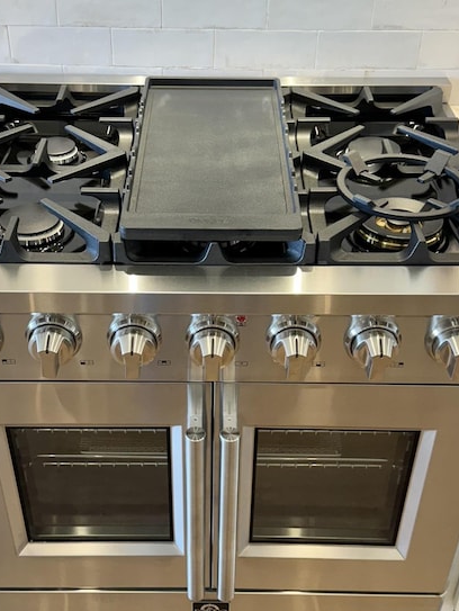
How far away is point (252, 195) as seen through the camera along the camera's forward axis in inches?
49.9

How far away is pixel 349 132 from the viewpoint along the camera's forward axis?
1470 millimetres

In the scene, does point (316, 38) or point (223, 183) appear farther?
point (316, 38)

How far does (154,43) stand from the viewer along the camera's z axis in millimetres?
1678

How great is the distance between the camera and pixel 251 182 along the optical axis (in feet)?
4.27

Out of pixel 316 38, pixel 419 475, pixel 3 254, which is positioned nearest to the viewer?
pixel 3 254

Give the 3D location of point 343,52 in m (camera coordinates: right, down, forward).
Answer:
(0.23, -0.52, 1.70)

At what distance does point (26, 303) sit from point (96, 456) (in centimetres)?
39

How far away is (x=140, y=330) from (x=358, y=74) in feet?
2.76

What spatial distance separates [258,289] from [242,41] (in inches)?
28.7

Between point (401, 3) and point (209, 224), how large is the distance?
764 millimetres

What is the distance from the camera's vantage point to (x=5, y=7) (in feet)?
5.36

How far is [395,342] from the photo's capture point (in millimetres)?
1209

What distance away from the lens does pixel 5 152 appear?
149 centimetres

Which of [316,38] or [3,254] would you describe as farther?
[316,38]

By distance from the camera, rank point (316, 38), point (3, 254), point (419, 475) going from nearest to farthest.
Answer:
point (3, 254), point (419, 475), point (316, 38)

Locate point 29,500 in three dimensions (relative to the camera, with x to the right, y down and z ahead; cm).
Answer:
(-37, 36, 149)

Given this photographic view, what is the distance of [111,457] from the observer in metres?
1.44

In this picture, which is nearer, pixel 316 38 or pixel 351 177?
pixel 351 177

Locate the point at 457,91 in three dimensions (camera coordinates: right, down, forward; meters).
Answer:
(0.48, -0.45, 1.74)

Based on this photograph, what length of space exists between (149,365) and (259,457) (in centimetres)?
30

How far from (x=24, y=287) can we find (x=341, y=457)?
0.64 m

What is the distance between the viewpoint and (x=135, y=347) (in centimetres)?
118
